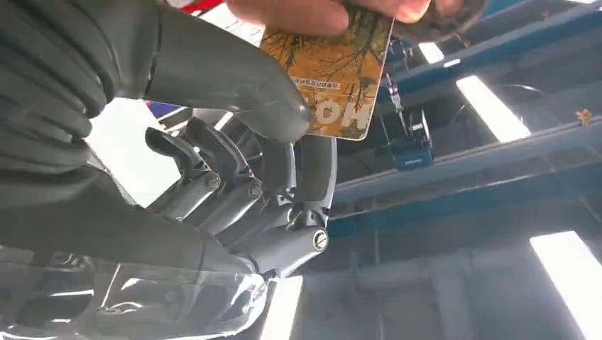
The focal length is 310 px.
Relative to the camera, the point at x=490, y=154 sits at a depth of 7.0 ft.
Measured point to point, the point at x=490, y=154 and the point at x=440, y=166 are 1.1 ft apart.
The distance from the camera to the point at x=440, y=166 is 7.4 ft.
